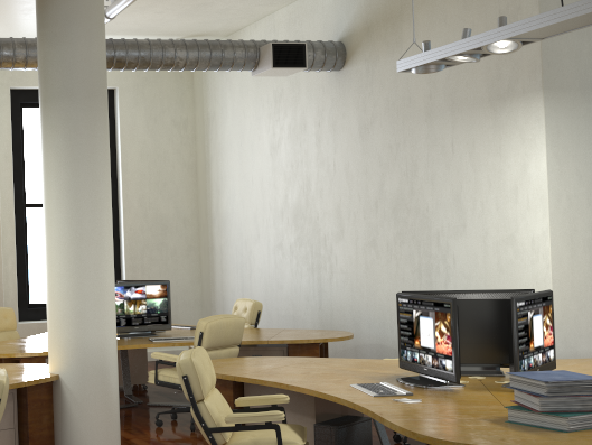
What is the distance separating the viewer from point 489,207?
9195 millimetres

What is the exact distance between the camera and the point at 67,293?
7081mm

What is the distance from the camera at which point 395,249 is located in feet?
34.1

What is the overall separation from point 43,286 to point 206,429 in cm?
1659

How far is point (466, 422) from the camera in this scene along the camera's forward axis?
5.30m

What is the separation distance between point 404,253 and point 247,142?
11.8ft

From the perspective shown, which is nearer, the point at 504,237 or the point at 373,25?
the point at 504,237

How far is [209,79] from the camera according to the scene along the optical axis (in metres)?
14.2

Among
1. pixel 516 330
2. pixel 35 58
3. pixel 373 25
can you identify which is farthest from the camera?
pixel 373 25

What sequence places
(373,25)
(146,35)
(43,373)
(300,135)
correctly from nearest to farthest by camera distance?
(43,373), (373,25), (300,135), (146,35)

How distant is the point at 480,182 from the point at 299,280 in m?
3.36

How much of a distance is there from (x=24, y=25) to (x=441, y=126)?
5.23 meters

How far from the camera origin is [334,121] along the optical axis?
1135 cm

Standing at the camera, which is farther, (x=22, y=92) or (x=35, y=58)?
(x=22, y=92)

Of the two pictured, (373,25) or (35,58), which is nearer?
(35,58)

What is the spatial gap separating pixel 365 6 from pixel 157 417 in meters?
4.72

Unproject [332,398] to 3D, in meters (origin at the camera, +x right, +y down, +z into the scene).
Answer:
(0.20, 1.04, 6.14)

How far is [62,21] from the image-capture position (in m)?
7.11

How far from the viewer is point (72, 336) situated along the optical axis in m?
7.07

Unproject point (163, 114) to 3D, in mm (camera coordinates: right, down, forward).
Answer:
(-1871, -1566, 14499)

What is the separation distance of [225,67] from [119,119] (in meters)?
4.04

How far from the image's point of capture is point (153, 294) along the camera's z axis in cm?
1018

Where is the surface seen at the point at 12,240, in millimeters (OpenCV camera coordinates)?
(-3838, 244, 13372)
